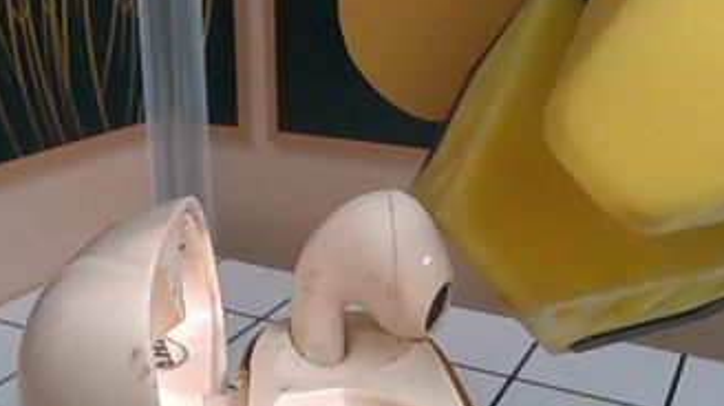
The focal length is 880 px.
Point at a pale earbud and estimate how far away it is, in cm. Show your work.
Position in the image: (376, 259)
Edges: (295, 297), (444, 251)
Size in pixels = √((444 - 295)² + (297 - 251)²) = 156 px
Actual size ≈ 1.7 cm
Distance from the camera = focal length · actual size / size in pixels = 880 · 1.7 / 156 = 9.6 cm
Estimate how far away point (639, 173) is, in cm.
8.1
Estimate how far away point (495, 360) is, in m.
0.619
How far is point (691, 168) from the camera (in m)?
0.080
